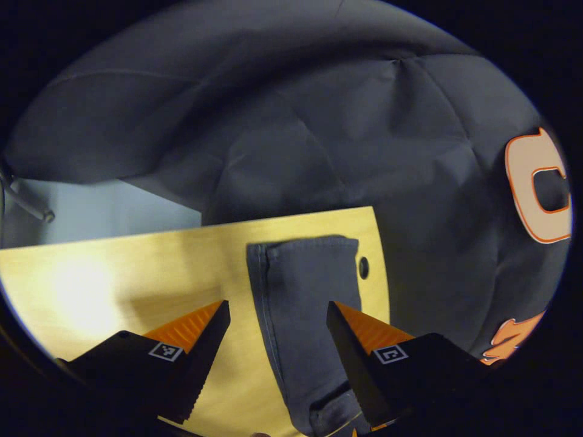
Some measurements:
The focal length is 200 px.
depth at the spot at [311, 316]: 26.0 cm
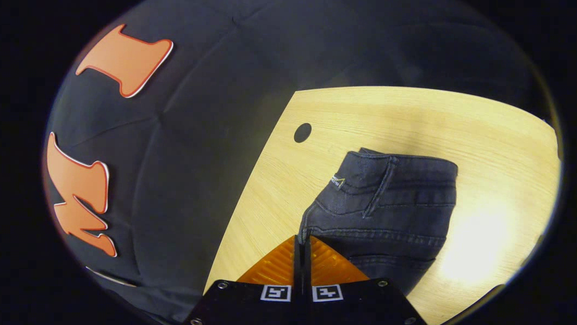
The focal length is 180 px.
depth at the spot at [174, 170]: 34.0 cm
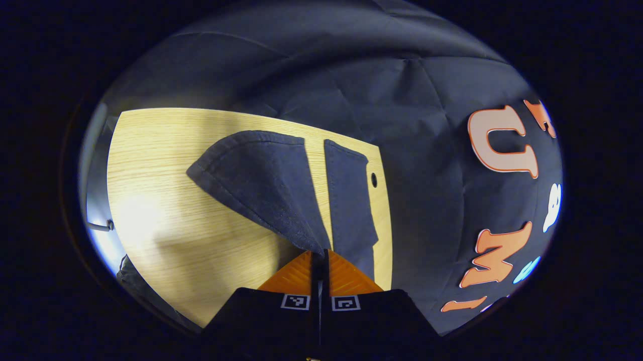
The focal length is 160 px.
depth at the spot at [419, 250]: 58.7 cm
